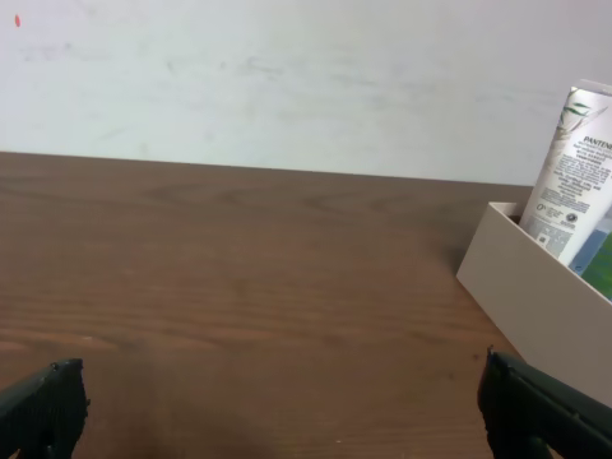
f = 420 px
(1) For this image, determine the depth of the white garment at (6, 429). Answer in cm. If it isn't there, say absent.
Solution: absent
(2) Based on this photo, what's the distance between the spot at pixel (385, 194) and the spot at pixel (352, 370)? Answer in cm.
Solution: approximately 34.4 cm
